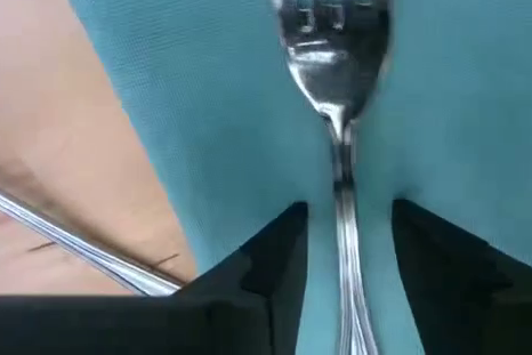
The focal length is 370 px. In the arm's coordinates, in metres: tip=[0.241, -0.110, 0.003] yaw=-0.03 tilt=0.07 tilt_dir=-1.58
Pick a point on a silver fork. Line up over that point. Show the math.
Silver fork: at (332, 13)
Spot straight below the gripper: (351, 218)
Offset right in the picture ≈ -0.006 m
Offset up in the picture ≈ 0.057 m
Picture right, in the arm's axes = (cos(yaw), sin(yaw)) = (cos(-0.03), sin(-0.03)) = (1.000, -0.030)
Picture up, in the arm's axes = (-sin(yaw), cos(yaw)) = (0.030, 1.000)
Move = offset right * picture right + offset up * picture up = -0.006 * (1.000, -0.030) + 0.057 * (0.030, 1.000) = (-0.004, 0.057) m
Goal = tip + move = (0.241, -0.110) + (-0.004, 0.057) = (0.237, -0.053) m
Distance to move = sqrt((-0.004)^2 + 0.057^2) = 0.057 m
Lined up before the move (within 0.02 m)? 0.057 >= 0.02, so no
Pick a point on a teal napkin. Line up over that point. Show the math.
Teal napkin: at (497, 116)
Spot straight below the gripper: (351, 218)
Offset right in the picture ≈ 0.038 m
Offset up in the picture ≈ 0.030 m
Picture right, in the arm's axes = (cos(yaw), sin(yaw)) = (cos(-0.03), sin(-0.03)) = (1.000, -0.030)
Picture up, in the arm's axes = (-sin(yaw), cos(yaw)) = (0.030, 1.000)
Move = offset right * picture right + offset up * picture up = 0.038 * (1.000, -0.030) + 0.030 * (0.030, 1.000) = (0.039, 0.029) m
Goal = tip + move = (0.241, -0.110) + (0.039, 0.029) = (0.280, -0.081) m
Distance to move = sqrt(0.039^2 + 0.029^2) = 0.049 m
Lined up before the move (within 0.02 m)? 0.049 >= 0.02, so no
